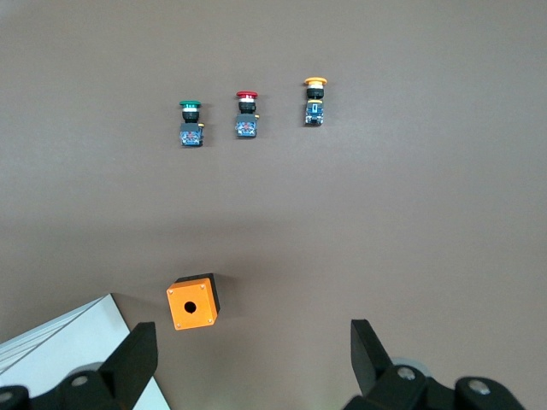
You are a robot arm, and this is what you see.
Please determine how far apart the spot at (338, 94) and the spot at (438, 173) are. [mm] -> Around 234 mm
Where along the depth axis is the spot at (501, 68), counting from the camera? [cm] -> Around 57.8 cm
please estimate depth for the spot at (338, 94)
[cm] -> Around 59.3 cm
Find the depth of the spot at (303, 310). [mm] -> Around 645 mm
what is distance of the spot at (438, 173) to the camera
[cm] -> Around 60.4 cm
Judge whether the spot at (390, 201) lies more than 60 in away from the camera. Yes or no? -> No
